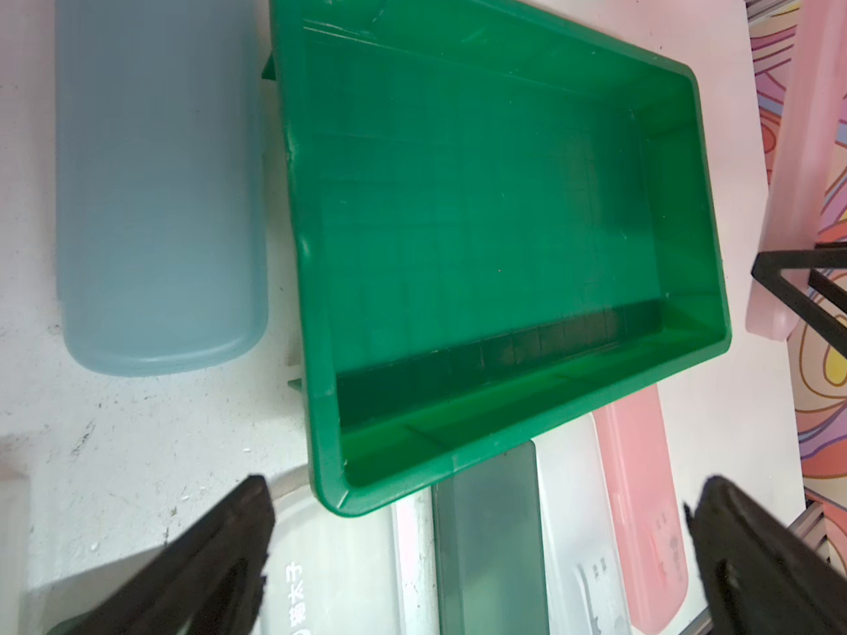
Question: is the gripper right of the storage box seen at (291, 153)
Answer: yes

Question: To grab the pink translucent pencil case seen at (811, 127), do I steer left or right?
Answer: To line up with the pink translucent pencil case seen at (811, 127), the gripper must shift right.

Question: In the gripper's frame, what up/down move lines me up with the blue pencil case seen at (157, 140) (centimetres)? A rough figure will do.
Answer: The TCP, moving up or down in the tool frame to center on the blue pencil case seen at (157, 140), needs to go 4 cm up.

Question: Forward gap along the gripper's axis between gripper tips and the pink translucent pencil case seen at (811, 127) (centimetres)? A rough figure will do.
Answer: In the pointing direction, the distance still to close between the jaws and the pink translucent pencil case seen at (811, 127) is 21 cm.

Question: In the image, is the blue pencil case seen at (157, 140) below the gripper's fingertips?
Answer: No.

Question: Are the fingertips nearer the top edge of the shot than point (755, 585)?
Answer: Yes.

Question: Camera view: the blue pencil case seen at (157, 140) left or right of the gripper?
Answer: To reach the blue pencil case seen at (157, 140), the hand has to go left.

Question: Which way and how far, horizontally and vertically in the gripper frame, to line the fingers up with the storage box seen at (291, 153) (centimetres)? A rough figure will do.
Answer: The in-plane displacement from the gripper axis to the storage box seen at (291, 153) amounts to 8 cm left and 4 cm up.

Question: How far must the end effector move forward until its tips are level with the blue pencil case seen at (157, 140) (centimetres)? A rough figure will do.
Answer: Counting only the direction the gripper points, the blue pencil case seen at (157, 140) is ahead of the jaw tips by 13 cm.

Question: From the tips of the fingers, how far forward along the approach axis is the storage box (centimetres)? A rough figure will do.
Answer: The fingertips would come level with the storage box after a forward move of 12 cm.

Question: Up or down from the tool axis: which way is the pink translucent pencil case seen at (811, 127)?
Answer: In the end effector's frame, pointing straight at the pink translucent pencil case seen at (811, 127) requires the gripper to move up.

